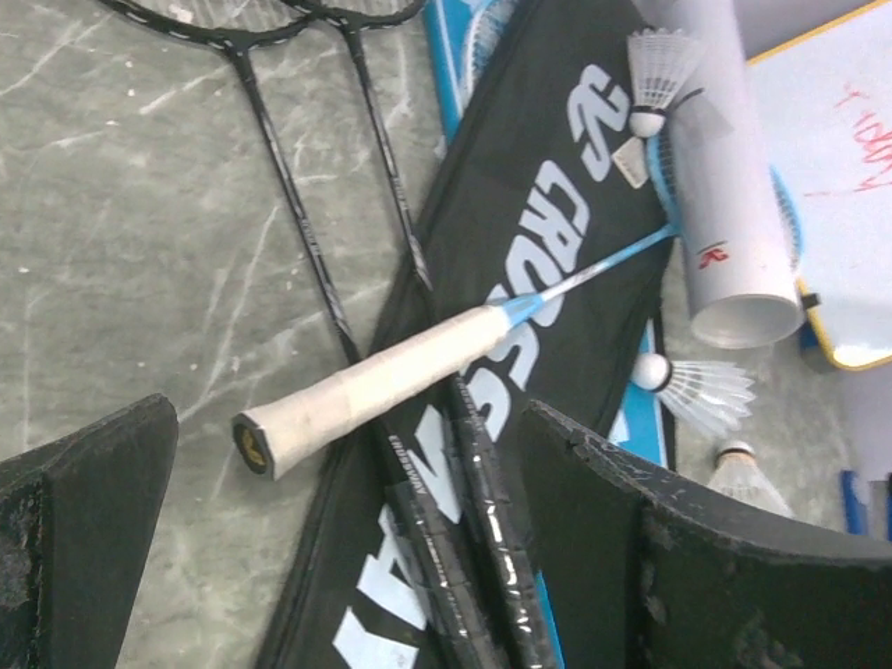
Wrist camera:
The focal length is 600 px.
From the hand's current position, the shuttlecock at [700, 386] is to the right.
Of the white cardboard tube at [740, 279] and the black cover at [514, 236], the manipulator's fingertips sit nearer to the black cover.
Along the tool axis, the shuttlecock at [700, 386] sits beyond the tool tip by 164 mm.
